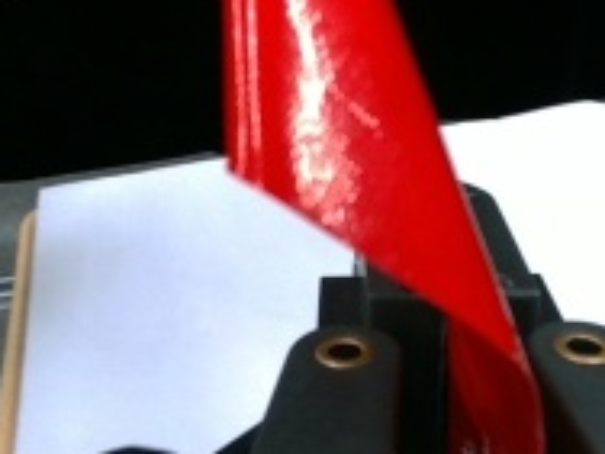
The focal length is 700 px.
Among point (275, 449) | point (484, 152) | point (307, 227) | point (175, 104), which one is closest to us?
point (275, 449)

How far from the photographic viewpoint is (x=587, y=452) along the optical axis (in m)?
0.057

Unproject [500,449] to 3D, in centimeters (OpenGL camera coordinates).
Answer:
(1.9, -2.1, -6.6)

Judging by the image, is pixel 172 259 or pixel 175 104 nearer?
pixel 172 259

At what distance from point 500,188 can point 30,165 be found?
1.095 meters

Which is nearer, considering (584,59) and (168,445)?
(168,445)

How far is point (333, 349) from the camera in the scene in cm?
7.4

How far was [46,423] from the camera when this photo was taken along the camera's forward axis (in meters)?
0.329

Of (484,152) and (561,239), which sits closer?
(561,239)

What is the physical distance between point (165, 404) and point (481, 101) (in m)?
1.180

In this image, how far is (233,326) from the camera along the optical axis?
1.192ft

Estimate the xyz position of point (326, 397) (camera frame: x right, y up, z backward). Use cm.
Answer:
(0.2, -1.6, -6.5)

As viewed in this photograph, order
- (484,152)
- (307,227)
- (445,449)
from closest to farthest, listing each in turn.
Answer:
(445,449), (307,227), (484,152)

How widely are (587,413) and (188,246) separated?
36.1 cm

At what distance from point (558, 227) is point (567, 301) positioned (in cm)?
6.1

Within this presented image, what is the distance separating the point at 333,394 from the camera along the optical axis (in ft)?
0.217

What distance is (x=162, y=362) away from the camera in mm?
350

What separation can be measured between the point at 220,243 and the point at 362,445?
35.7cm

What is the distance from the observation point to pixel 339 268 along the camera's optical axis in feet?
1.281

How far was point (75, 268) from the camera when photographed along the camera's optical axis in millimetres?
403

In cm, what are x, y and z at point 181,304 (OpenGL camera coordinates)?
(-6.2, -4.0, -37.8)

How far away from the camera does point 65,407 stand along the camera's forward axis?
335 millimetres

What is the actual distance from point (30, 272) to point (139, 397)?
12.3cm
